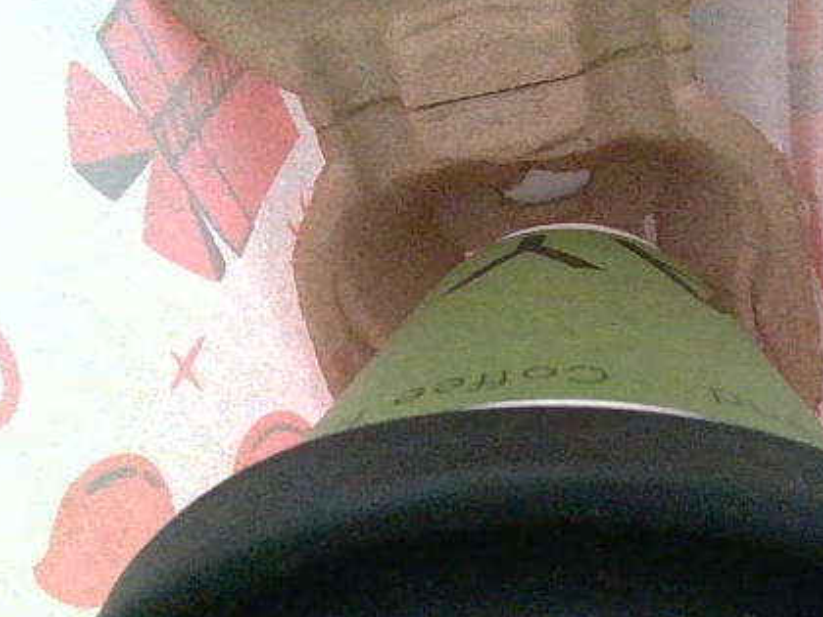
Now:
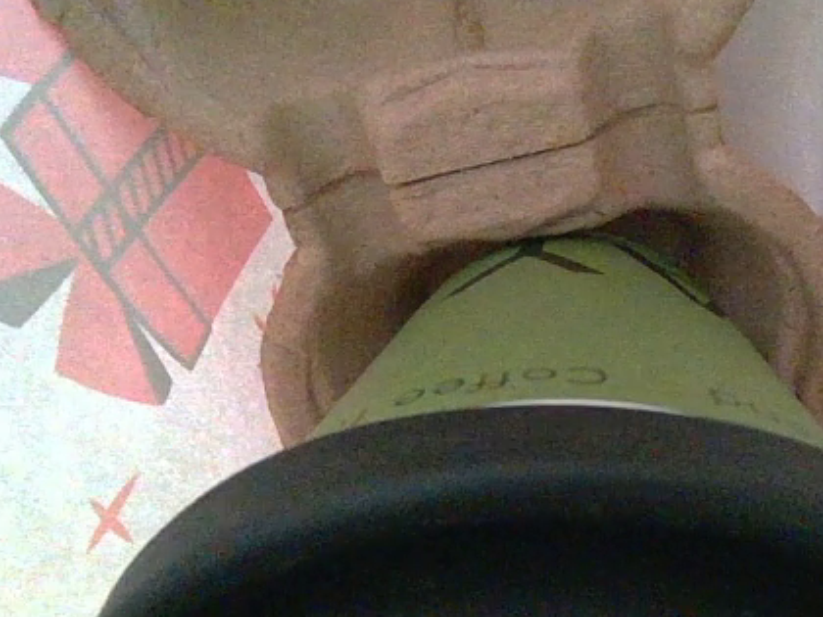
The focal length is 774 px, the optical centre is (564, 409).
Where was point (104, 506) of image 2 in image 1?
[181, 357]
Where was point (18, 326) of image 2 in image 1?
[115, 200]
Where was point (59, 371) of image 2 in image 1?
[145, 242]
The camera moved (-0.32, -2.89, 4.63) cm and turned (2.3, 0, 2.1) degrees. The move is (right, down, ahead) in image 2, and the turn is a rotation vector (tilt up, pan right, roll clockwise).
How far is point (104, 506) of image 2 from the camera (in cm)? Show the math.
Same point in image 1: (181, 357)
Lens distortion: small
Corrected for the turn = (181, 357) rotated by (-2.3, 0, -2.1) degrees = (181, 402)
Parallax in y = 402 − 506 = -104 px
Pixels from centre = 402 − 409 = -7 px
Depth = (focal length × move down − pixels from centre × move ahead) / parallax = (774 × (-2.89) − (-7) × 4.63) / (-104) = (-2236.86 − (-32.41)) / (-104) = -2204.45 / (-104) = 21.2 cm
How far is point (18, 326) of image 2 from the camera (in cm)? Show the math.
Same point in image 1: (115, 200)
Lens distortion: too large to triangulate
Depth by eye ≈ 18.1 cm
